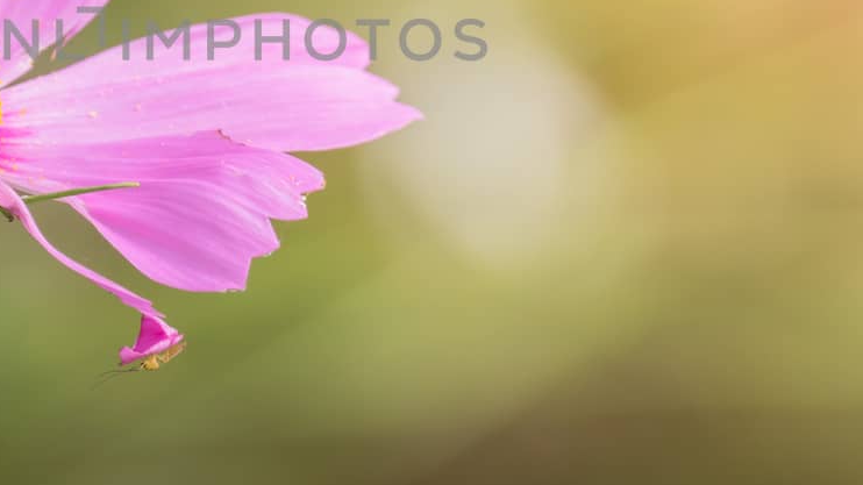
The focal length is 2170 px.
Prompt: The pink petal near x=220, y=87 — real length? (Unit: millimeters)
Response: 30 mm

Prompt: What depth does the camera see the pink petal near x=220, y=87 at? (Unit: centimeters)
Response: 16.7 cm

